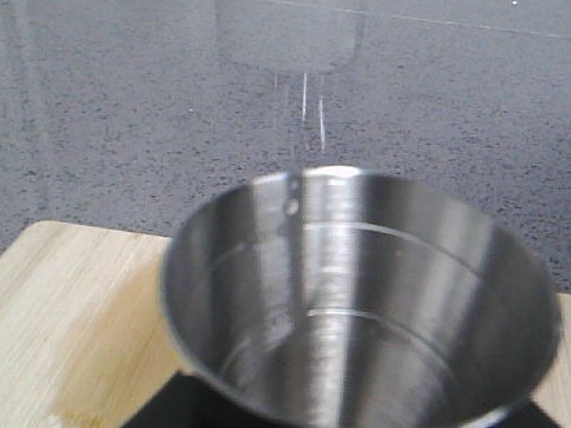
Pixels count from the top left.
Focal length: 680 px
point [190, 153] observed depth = 16.6 inches.
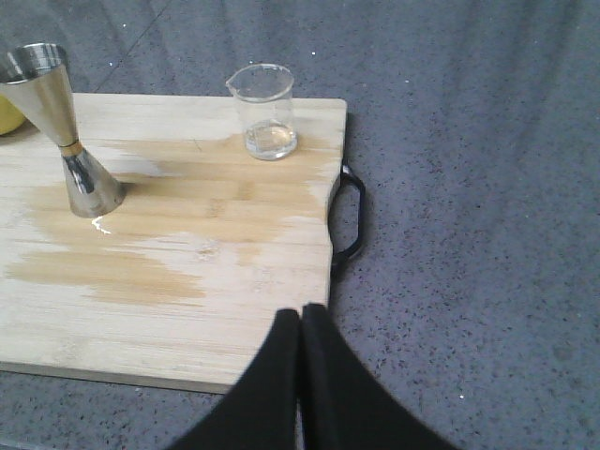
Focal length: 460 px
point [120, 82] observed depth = 20.0 inches.
